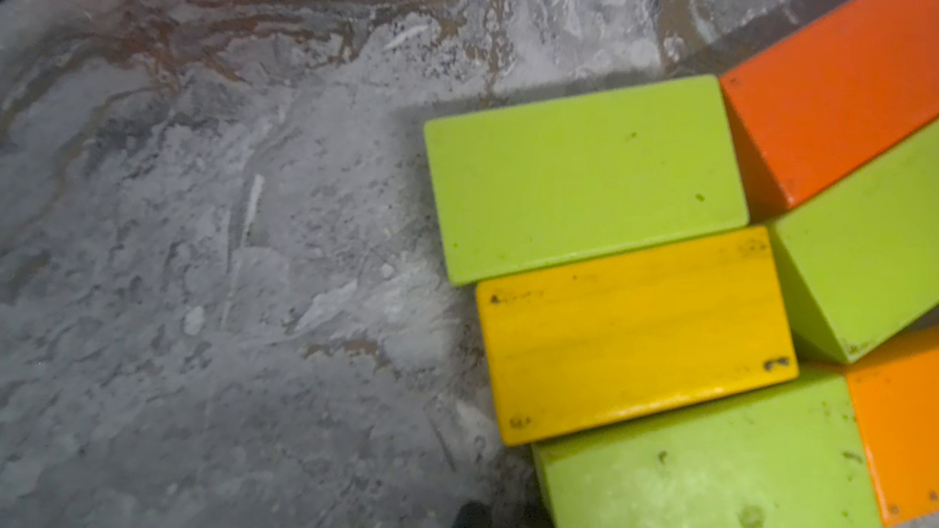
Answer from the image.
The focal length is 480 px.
For my lab report, what is the width of the green block near (576,178)? Roughly is fine. Reply in plain English.
For the green block near (576,178), the width is 3 cm.
Estimate the physical length of the yellow brick near (618,337) from the picture. Roughly is fine. Reply in plain English.
The actual length of the yellow brick near (618,337) is close to 6 cm.
What is the length of the green block near (576,178) at its widest or tallest, whichever is longer? Roughly is fine. Reply in plain English.
At full length, the green block near (576,178) measures close to 6 cm.
